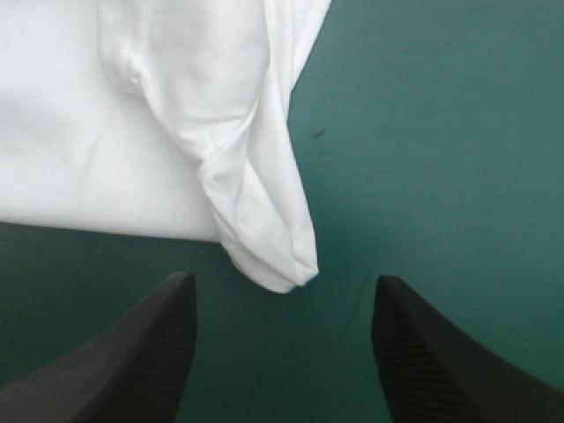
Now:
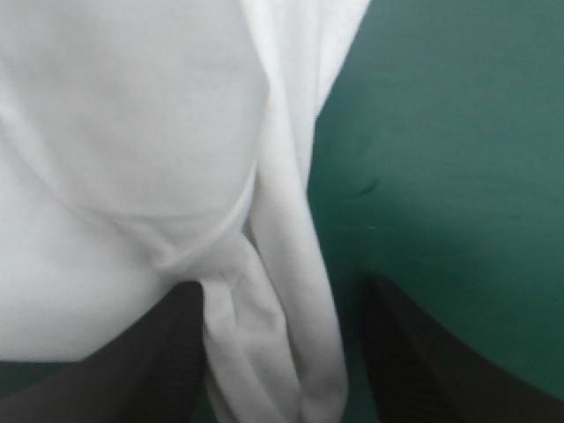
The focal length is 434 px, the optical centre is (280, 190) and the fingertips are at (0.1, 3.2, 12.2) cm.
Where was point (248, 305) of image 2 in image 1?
[250, 196]
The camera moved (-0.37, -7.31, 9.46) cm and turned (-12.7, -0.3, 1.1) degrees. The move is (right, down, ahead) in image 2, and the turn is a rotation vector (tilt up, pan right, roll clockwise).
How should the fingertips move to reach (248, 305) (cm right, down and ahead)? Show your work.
Match in image 1: (250, 196)
Lens distortion: small
With the camera's turn undone = (250, 196) rotated by (12.7, 0.3, -1.1) degrees = (251, 99)
Shift in y = 99 - 305 = -206 px
Pixels from centre = 99 - 190 = -91 px
Depth = (focal length * move down - pixels from centre * move ahead) / shift = (434 * (-7.31) - (-91) * 9.46) / (-206) = (-3172.54 - (-860.86)) / (-206) = -2311.68 / (-206) = 11.2 cm
Right of the camera = (x - centre x) * depth / focal length = (248 - 280) * 11.2 / 434 = -0.8 cm
Down from the camera = (y - centre y) * depth / focal length = (305 - 190) * 11.2 / 434 = 3.0 cm
Offset = (right, down, depth) - fingertips = (-0.8, 3.0, 11.2) - (0.1, 3.2, 12.2) = (-0.9, -0.2, -1.0) cm
Between the fingers? yes
